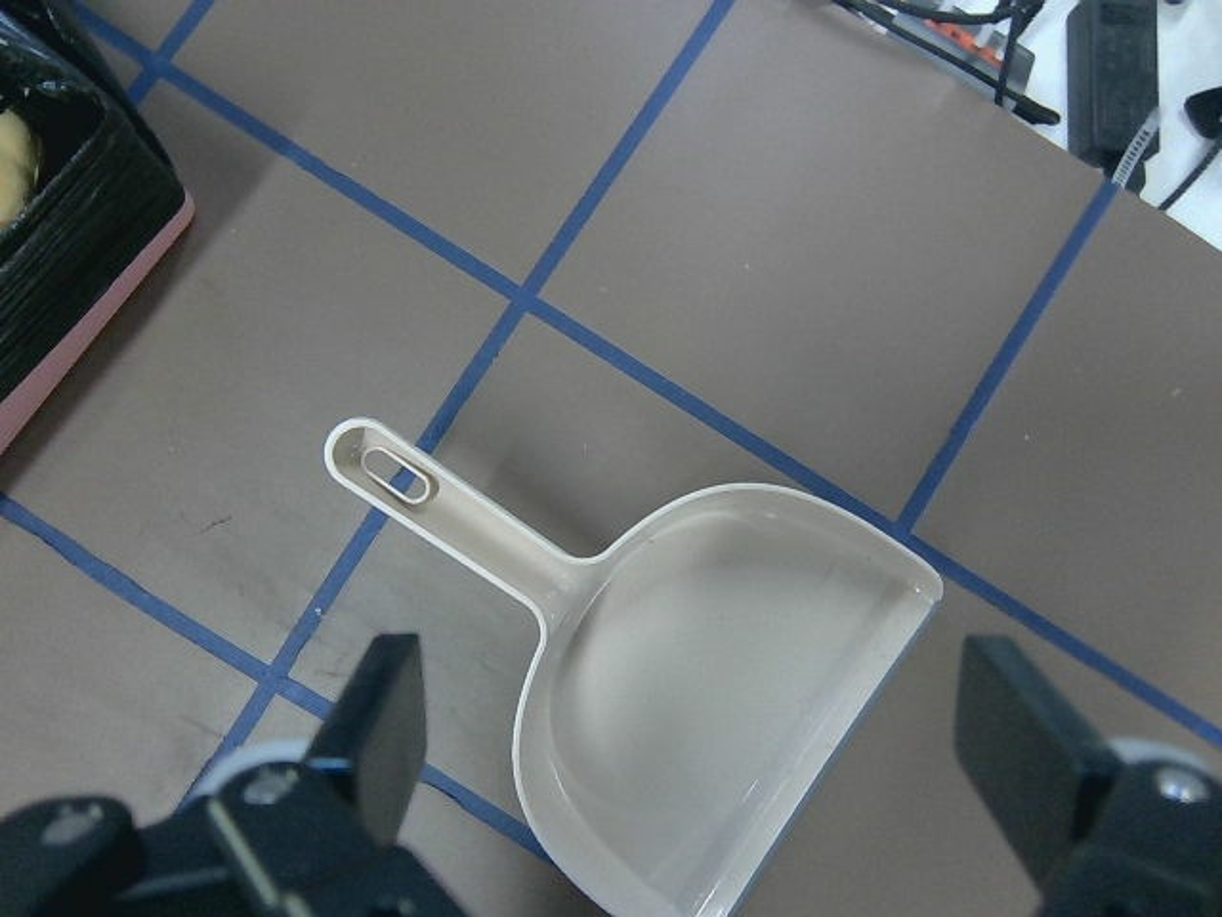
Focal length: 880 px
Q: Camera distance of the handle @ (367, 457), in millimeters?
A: Roughly 466 millimetres from the viewpoint.
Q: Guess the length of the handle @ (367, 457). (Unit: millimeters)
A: I'd say 145 millimetres.
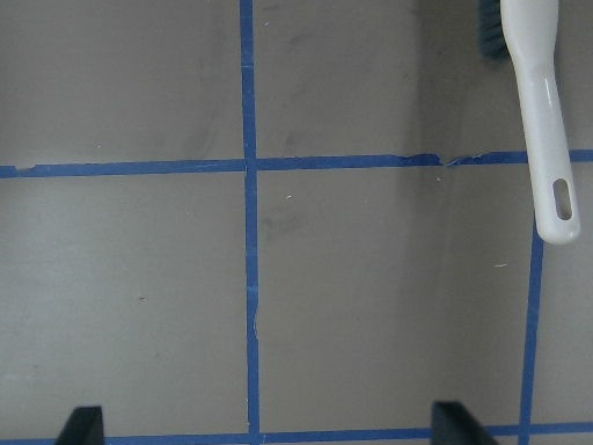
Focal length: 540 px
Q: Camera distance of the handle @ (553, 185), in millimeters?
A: Roughly 360 millimetres from the viewpoint.
